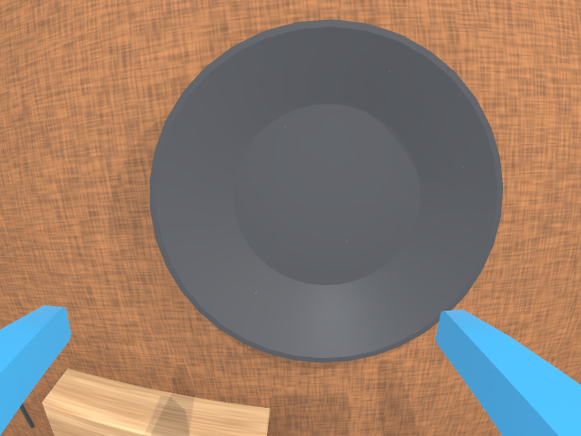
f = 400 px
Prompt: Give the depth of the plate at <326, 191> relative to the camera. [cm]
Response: approx. 17.9cm

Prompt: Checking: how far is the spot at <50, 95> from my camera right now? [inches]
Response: approx. 6.7in

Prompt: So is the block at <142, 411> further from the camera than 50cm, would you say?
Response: no

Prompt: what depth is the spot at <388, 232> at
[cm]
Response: approx. 18.4cm

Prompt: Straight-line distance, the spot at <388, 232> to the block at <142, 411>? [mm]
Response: approx. 175mm

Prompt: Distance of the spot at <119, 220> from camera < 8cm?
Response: no

